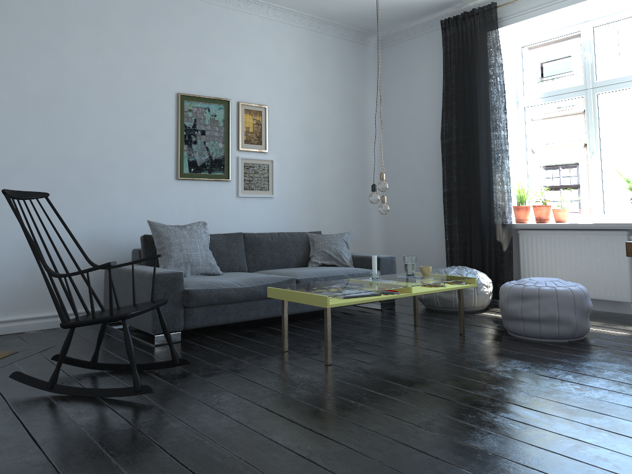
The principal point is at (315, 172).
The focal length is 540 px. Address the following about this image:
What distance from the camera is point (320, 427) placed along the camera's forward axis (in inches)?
85.2

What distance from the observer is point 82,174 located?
4.51m

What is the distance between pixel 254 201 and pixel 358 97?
1.95 m

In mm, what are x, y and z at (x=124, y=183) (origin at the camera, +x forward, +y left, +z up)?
(4724, 1660, -99)

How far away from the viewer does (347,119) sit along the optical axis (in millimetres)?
6439

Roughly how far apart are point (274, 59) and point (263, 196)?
4.87ft

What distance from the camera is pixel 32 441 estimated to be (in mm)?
2061

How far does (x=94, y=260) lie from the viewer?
4516mm

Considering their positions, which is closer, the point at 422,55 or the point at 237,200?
the point at 237,200

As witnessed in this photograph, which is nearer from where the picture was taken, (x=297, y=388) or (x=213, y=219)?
(x=297, y=388)

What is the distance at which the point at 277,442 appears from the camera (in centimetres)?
203

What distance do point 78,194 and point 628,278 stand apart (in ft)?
15.1

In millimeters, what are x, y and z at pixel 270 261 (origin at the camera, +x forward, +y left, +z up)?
(5067, 423, -831)

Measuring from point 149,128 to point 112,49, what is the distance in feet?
2.47

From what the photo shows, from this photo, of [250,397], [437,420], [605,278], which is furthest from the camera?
[605,278]

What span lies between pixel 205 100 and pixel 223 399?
10.9 ft

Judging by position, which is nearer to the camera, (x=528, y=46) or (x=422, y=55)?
(x=528, y=46)

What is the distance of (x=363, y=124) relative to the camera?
6.60m

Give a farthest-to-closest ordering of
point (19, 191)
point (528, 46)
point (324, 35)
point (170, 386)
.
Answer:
point (324, 35), point (528, 46), point (19, 191), point (170, 386)

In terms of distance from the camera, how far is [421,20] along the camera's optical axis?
6.23 m

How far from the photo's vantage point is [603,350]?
3369mm

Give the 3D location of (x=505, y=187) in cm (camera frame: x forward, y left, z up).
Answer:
(527, -183, -15)

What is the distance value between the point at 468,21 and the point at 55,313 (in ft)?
15.6
